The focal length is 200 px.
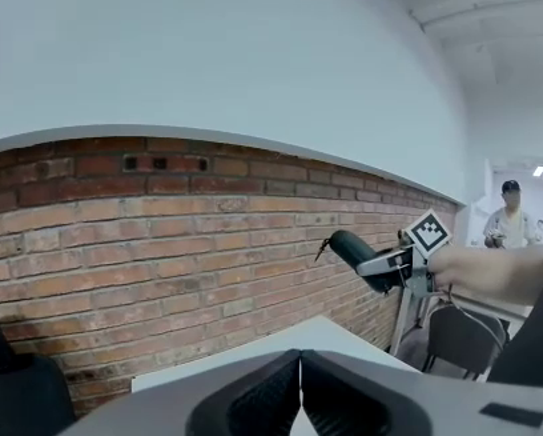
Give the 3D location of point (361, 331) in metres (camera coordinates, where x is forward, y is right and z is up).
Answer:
(1.085, 0.579, -0.724)

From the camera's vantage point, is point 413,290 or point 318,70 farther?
point 318,70

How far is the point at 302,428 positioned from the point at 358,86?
1133 mm

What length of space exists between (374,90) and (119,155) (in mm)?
962

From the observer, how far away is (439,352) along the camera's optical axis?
78.2 centimetres

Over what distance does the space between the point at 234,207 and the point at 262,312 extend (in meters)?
0.404

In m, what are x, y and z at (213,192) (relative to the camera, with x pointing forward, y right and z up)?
(0.609, -0.174, 0.078)

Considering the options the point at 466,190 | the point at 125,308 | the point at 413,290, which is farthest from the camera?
the point at 466,190

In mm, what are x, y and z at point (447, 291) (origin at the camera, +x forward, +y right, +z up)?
(287, 342, -130)

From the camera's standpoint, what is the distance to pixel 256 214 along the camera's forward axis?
0.683m

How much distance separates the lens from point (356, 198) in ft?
3.069

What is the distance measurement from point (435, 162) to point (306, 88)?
1.231 meters

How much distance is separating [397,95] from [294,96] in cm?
70.4

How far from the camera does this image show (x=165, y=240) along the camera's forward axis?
0.544 meters

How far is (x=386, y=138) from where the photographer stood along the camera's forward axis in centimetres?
82.1

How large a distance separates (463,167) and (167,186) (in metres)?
2.813

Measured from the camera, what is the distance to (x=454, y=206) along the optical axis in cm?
203.3

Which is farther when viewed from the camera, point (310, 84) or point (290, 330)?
point (290, 330)

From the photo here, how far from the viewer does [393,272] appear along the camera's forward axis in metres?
0.332

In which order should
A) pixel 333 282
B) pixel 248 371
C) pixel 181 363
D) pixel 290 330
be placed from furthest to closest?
pixel 333 282
pixel 290 330
pixel 181 363
pixel 248 371

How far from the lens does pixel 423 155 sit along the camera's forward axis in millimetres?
1068

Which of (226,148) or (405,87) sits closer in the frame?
(226,148)

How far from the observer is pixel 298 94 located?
0.566m
